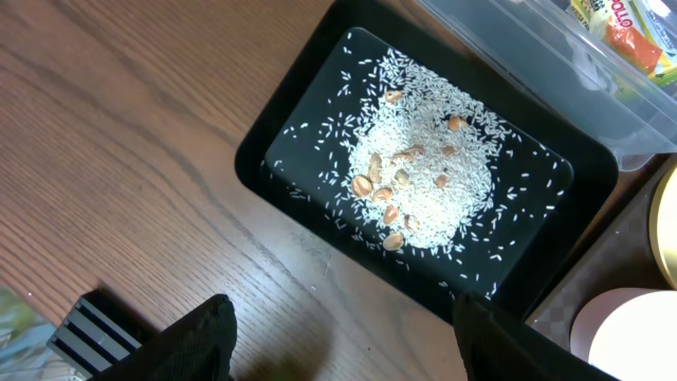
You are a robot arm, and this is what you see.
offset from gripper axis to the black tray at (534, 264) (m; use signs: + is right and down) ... 0.170, 0.117
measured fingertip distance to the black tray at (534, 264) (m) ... 0.267
